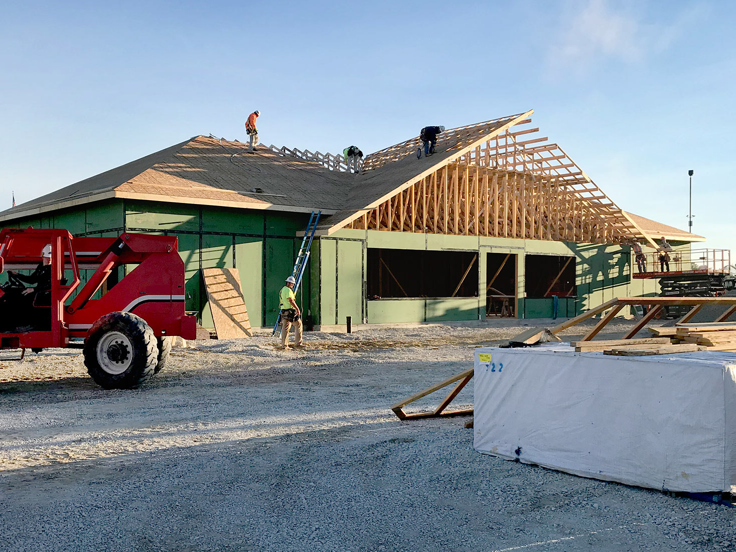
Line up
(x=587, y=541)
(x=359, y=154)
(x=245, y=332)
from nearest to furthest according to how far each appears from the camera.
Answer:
(x=587, y=541) → (x=245, y=332) → (x=359, y=154)

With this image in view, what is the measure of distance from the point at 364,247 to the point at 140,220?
722 cm

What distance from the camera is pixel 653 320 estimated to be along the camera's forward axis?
2856 cm

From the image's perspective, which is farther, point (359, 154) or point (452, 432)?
point (359, 154)

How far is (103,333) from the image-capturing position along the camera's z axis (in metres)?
10.5

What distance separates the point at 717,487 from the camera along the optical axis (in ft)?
17.2

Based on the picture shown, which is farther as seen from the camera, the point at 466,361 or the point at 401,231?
the point at 401,231

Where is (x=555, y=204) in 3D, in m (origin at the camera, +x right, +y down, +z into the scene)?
(7.71, -2.94, 27.36)

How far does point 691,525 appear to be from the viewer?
487 cm

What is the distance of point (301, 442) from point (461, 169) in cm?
1813

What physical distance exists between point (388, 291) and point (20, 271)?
18.2 metres

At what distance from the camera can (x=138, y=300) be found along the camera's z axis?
11.5 metres

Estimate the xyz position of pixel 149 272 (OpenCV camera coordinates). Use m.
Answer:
(-3.85, -0.07, 11.51)

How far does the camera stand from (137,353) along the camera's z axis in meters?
10.4

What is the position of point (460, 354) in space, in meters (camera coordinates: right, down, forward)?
(2.22, 1.87, 15.84)

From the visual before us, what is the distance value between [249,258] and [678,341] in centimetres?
1448

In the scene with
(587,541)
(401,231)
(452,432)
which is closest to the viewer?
(587,541)

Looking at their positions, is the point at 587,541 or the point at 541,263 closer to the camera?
the point at 587,541

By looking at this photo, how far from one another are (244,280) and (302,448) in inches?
508

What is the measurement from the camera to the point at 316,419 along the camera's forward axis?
8.41m

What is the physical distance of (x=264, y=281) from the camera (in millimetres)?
19845

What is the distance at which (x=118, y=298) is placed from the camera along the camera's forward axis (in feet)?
37.4

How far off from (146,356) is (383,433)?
466 centimetres
